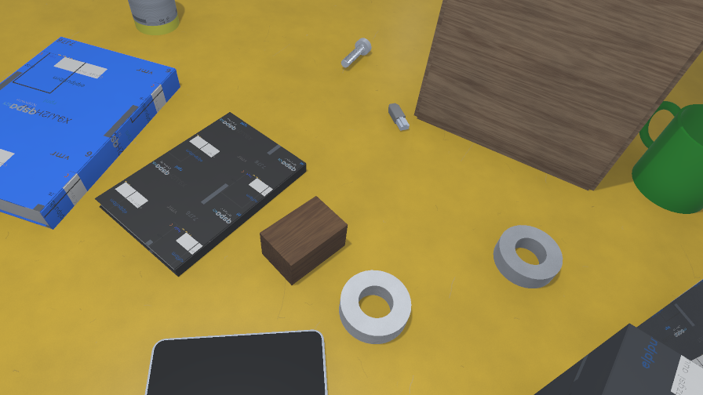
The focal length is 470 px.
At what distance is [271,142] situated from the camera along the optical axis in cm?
54.3

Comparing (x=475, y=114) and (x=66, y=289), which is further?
(x=475, y=114)

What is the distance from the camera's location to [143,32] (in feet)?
2.213

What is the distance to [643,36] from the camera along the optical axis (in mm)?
420

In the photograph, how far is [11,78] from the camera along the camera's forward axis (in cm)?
55.0

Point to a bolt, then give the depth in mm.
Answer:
(358, 50), 669 mm

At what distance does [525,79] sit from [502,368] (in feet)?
0.972

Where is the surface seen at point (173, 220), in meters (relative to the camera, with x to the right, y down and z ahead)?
(-0.177, 0.023, 0.465)

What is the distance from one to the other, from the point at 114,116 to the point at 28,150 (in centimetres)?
9.0

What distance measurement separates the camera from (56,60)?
1.894 feet

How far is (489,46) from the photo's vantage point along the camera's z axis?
49.7 centimetres

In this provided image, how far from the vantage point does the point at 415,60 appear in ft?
2.270

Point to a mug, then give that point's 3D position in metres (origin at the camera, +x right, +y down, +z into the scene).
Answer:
[673, 161], at (0.355, -0.039, 0.517)

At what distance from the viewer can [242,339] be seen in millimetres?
403

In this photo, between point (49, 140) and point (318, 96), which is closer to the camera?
point (49, 140)

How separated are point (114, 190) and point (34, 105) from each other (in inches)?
6.13

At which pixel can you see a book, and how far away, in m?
[201, 190], 0.491 m

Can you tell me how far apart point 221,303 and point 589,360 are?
0.991 ft

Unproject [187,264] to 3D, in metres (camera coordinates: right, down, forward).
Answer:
(-0.155, 0.064, 0.444)

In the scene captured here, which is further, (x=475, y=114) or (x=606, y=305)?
(x=475, y=114)
